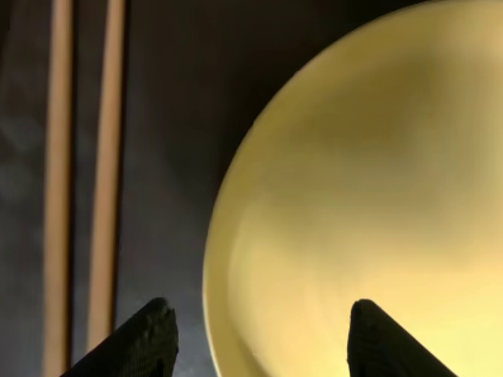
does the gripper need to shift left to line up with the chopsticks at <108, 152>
Yep.
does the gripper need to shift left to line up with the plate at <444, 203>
Nope.
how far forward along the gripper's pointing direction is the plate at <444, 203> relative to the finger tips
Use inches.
About 2.5in.
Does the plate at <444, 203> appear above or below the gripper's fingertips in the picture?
Above.
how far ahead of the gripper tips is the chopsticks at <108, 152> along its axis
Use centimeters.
About 6.1cm.
